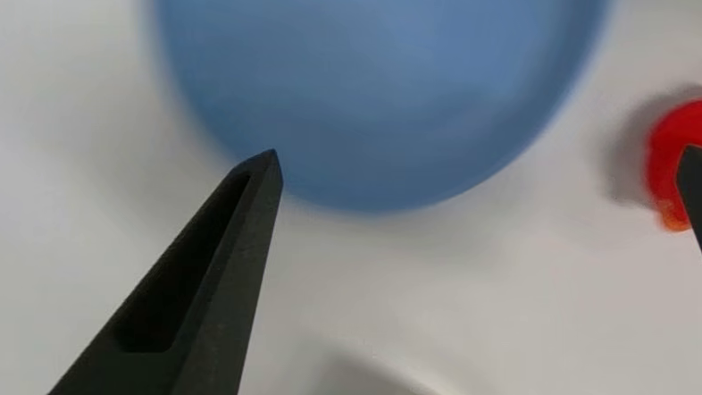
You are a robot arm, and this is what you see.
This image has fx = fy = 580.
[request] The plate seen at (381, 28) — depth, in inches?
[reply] 9.9 in
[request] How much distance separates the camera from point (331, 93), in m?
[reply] 0.263 m
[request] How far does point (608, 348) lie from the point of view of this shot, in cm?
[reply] 22.2 cm
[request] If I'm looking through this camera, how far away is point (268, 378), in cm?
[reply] 29.1 cm
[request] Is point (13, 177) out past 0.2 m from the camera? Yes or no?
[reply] yes
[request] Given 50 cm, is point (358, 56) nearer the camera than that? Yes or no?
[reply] yes
